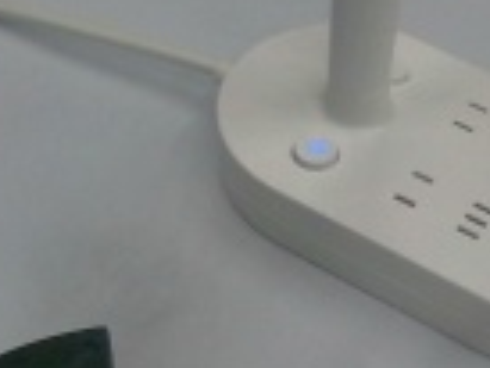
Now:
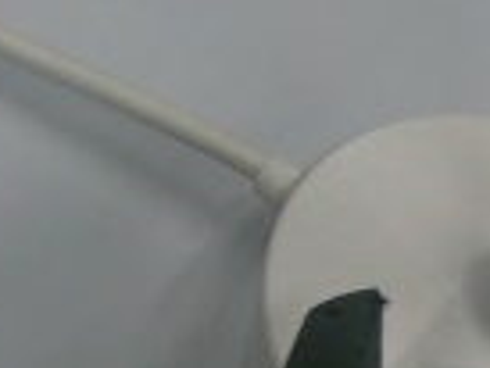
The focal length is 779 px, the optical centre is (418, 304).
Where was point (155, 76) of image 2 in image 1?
[160, 39]
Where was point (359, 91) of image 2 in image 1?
[280, 31]
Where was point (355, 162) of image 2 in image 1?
[262, 53]
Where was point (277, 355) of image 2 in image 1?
[223, 138]
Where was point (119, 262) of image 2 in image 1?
[149, 130]
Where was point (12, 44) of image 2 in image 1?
[80, 29]
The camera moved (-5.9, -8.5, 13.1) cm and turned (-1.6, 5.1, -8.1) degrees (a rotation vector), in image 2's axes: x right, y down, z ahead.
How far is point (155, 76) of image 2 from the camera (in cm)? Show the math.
Same point in image 1: (160, 39)
Lens distortion: small
Corrected for the turn = (160, 39) rotated by (1.6, -5.1, 8.1) degrees = (121, -35)
Shift in y = -35 − 76 = -111 px
Pixels from centre = -35 − 304 = -339 px
Depth = (focal length × move down − pixels from centre × move ahead) ÷ shift = (779 × (-8.5) − (-339) × 13.1) ÷ (-111) = (-6621.5 − (-4440.9)) ÷ (-111) = -2180.6 ÷ (-111) = 19.6 cm
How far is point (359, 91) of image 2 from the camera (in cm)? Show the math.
Same point in image 1: (280, 31)
Lens distortion: small
Corrected for the turn = (280, 31) rotated by (1.6, -5.1, 8.1) degrees = (248, -21)
Shift in y = -21 − 91 = -112 px
Pixels from centre = -21 − 304 = -325 px
Depth = (focal length × move down − pixels from centre × move ahead) ÷ shift = (779 × (-8.5) − (-325) × 13.1) ÷ (-112) = (-6621.5 − (-4257.5)) ÷ (-112) = -2364 ÷ (-112) = 21.1 cm
